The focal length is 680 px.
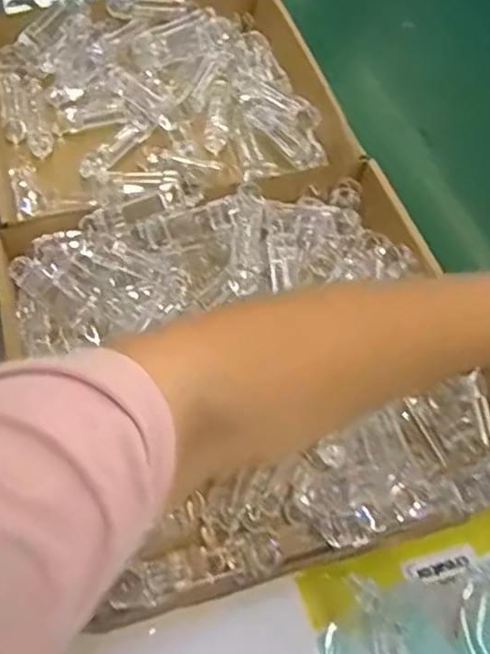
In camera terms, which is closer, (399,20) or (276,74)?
(276,74)

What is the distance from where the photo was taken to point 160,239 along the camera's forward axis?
51.7cm

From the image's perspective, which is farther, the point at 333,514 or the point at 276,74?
the point at 276,74

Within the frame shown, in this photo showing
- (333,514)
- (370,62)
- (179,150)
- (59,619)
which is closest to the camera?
(59,619)

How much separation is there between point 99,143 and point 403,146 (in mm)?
605

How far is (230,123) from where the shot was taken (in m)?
0.634

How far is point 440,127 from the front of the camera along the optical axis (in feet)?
3.357

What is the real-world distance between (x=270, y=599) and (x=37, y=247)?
0.292 metres

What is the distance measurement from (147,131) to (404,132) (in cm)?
56.4

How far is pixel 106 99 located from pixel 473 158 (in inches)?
23.68

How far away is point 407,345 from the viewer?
13.71 inches

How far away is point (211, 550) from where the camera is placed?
0.439 metres

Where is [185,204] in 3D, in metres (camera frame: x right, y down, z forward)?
(-0.047, -0.096, 0.515)

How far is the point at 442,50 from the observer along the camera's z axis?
97.8 centimetres

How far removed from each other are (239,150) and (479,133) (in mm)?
511

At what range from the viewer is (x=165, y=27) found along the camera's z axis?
660 mm

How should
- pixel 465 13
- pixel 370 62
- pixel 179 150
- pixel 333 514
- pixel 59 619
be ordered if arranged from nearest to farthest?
pixel 59 619
pixel 333 514
pixel 179 150
pixel 465 13
pixel 370 62

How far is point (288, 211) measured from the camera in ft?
1.758

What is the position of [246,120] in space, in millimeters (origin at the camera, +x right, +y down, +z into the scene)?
(1, -196, 625)

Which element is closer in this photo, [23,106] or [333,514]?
[333,514]

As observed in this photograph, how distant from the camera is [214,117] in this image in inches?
24.78

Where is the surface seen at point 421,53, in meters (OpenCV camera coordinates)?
(0.259, -0.406, 0.993)

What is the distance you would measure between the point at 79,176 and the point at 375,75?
2.037 feet
